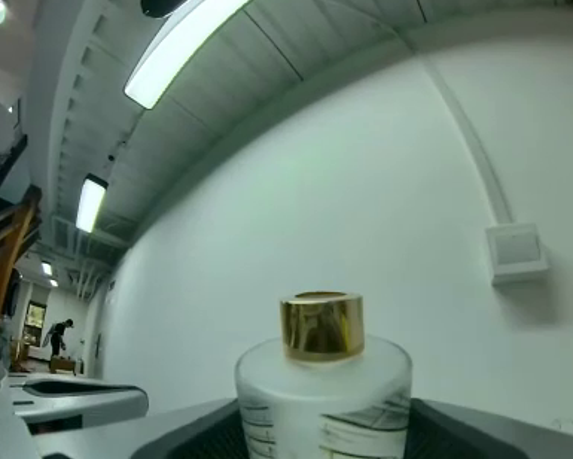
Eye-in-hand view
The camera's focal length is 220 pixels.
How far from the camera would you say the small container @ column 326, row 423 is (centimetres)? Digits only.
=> 4.6
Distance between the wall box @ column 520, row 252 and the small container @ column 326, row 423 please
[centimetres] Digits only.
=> 40.0
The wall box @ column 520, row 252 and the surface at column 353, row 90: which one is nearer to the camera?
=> wall box @ column 520, row 252
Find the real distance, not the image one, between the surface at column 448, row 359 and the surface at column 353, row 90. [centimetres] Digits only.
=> 98.8
